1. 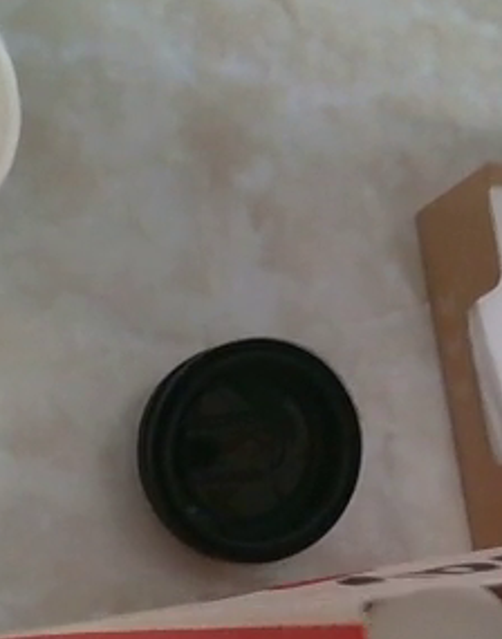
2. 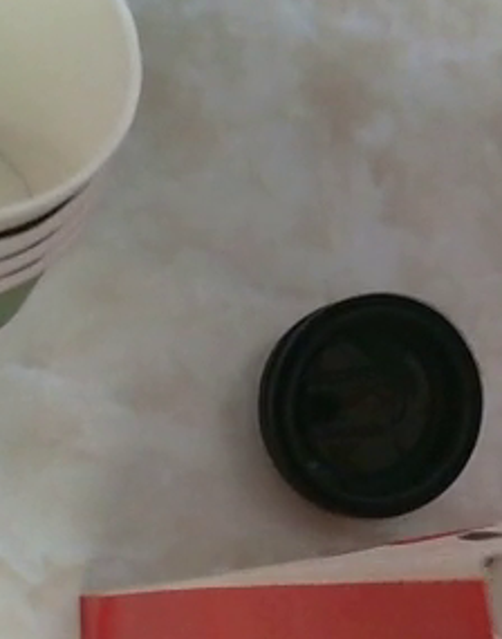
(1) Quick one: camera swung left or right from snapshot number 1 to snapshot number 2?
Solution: left
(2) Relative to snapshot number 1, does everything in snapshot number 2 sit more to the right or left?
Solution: right
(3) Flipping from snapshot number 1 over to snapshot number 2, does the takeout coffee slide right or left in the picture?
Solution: right
